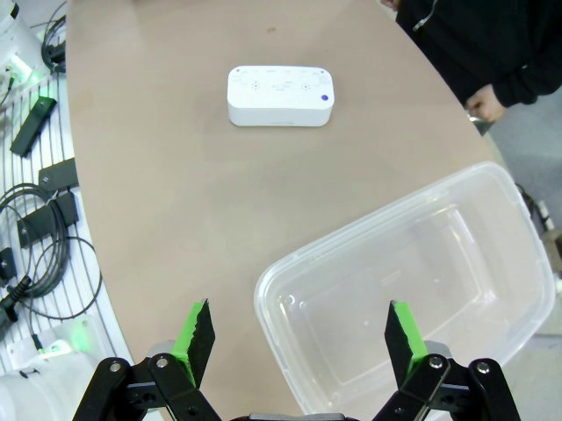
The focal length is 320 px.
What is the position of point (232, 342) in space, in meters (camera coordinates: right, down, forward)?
(-0.057, 0.145, 0.348)

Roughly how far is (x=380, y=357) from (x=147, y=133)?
424mm

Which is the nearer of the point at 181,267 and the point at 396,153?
the point at 181,267

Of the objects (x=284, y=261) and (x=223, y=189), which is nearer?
(x=284, y=261)

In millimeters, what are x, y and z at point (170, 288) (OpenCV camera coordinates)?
(-132, 85, 359)

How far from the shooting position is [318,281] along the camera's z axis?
1.215ft

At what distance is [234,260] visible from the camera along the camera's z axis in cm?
37.3

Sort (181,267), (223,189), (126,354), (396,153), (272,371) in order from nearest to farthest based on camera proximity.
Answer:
(272,371)
(181,267)
(223,189)
(396,153)
(126,354)

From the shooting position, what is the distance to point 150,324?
1.138ft

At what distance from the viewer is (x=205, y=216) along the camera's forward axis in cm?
38.4

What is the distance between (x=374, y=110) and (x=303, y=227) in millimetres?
209

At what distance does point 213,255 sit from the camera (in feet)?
1.223

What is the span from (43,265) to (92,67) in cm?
37.0

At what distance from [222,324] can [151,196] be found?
0.602 feet

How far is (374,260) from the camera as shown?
1.253 feet

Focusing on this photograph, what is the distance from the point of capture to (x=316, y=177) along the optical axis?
0.406 m

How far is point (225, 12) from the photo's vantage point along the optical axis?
0.480 meters

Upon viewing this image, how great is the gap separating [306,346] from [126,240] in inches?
10.02

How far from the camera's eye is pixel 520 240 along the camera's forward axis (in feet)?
1.047

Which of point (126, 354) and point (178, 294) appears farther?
point (126, 354)

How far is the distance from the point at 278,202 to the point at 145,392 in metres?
0.321

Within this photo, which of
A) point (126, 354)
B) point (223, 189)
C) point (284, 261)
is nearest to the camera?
point (284, 261)

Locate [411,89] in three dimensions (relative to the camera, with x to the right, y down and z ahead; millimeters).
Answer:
(208, -204, 456)
